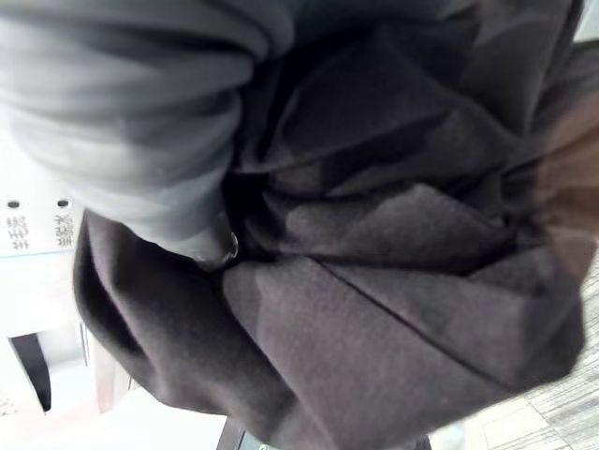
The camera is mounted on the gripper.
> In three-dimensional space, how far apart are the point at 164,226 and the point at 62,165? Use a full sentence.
The 3D distance between the point at 164,226 and the point at 62,165 comes to 2.5 centimeters.
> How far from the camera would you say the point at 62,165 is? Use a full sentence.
Looking through the camera, the point at 62,165 is about 6.2 centimeters away.
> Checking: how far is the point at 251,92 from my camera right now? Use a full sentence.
The range from the camera to the point at 251,92 is 7.9 centimeters.
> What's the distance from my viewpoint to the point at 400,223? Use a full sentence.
The distance between the camera and the point at 400,223 comes out to 7.9 centimeters.
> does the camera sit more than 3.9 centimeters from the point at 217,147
Yes
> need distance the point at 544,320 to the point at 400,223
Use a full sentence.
The point at 544,320 and the point at 400,223 sit about 3.9 centimeters from each other.
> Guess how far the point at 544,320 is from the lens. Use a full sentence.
The depth at the point at 544,320 is 6.8 centimeters.
